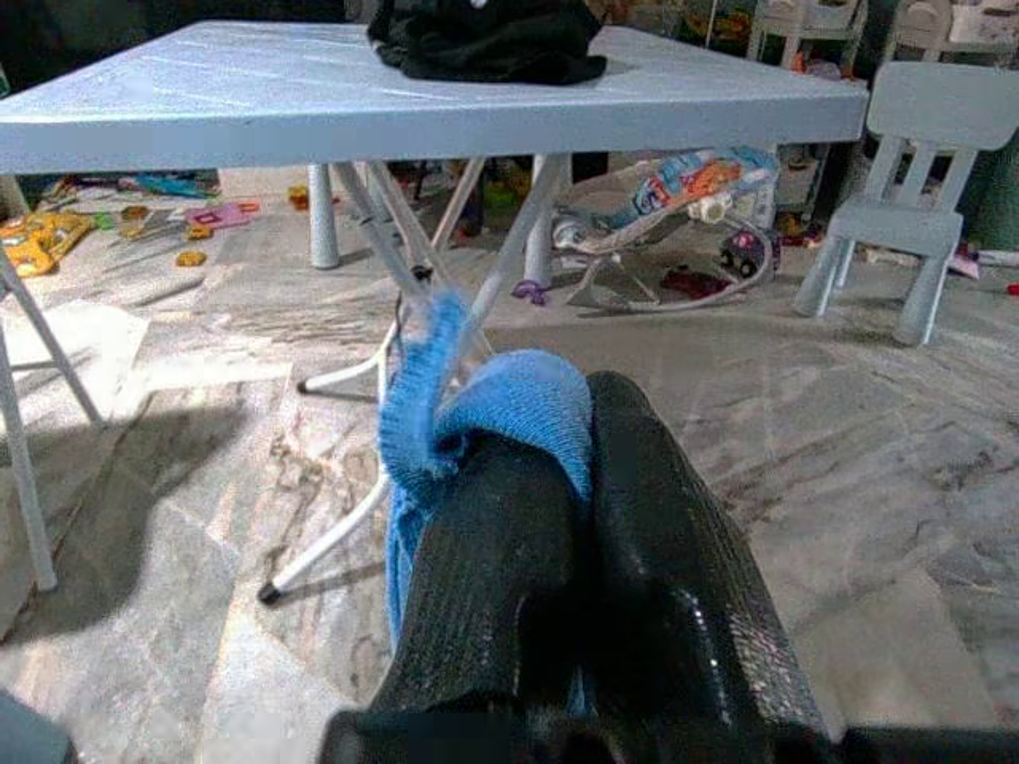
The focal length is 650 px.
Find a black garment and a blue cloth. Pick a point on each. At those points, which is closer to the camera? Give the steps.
Black garment: at (503, 40), depth ≈ 59.6 cm
Blue cloth: at (529, 398), depth ≈ 7.4 cm
Comparison: 7.4 < 59.6
Closer: blue cloth
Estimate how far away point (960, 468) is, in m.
1.251
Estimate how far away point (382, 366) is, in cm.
123.6
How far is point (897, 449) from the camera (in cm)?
128.6
